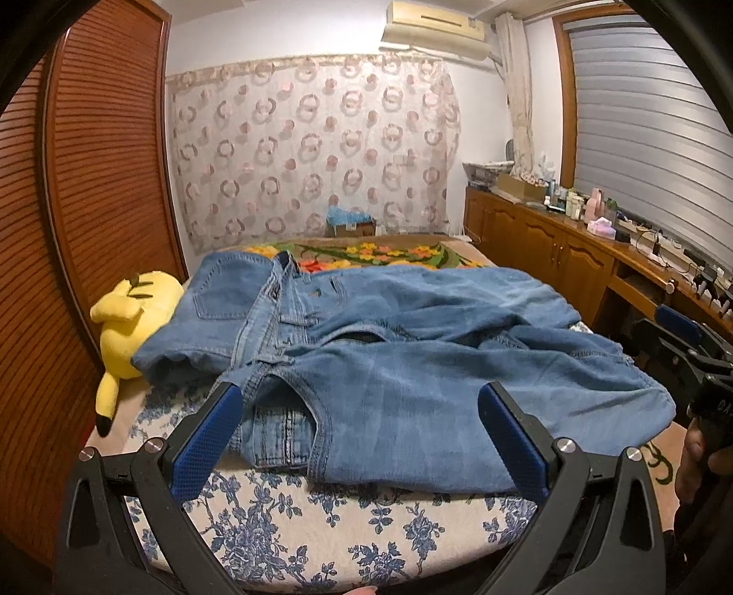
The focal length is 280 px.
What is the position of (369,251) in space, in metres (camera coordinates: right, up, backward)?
(0.049, 0.272, -1.359)

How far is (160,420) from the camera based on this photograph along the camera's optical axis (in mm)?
236

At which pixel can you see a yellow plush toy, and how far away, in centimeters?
[128, 321], 46.2 centimeters

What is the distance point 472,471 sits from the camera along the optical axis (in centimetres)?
19.1

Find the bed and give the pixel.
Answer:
(284, 526)

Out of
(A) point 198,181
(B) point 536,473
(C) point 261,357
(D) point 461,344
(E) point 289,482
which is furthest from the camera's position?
(A) point 198,181

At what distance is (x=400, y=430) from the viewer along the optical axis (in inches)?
8.99

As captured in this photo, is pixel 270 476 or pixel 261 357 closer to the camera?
pixel 270 476

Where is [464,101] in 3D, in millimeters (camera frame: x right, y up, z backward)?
(834, 1630, -1696)

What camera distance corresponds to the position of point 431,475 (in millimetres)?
190

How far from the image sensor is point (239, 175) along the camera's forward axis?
1772 mm

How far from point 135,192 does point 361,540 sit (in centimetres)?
117.6

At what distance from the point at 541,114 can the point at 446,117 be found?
0.763 metres

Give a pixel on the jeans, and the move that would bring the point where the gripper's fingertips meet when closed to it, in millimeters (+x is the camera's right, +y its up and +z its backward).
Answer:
(412, 366), offset (57, -29, -165)

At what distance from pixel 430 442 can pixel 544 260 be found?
5.181ft

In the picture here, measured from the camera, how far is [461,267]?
3.991ft

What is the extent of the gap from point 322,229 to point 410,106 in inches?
46.54

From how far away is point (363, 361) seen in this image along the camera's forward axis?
0.911 feet

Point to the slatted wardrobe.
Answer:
(91, 182)

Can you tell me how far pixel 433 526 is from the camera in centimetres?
16.6

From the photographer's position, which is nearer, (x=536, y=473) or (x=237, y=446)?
(x=536, y=473)
